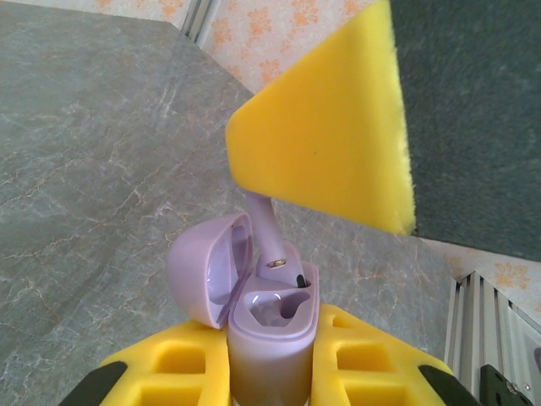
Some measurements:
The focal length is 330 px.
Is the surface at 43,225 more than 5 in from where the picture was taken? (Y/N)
Y

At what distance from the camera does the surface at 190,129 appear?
442 mm.

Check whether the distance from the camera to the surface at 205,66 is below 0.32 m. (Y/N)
N

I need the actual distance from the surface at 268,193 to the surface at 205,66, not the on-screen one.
Roughly 605 mm.

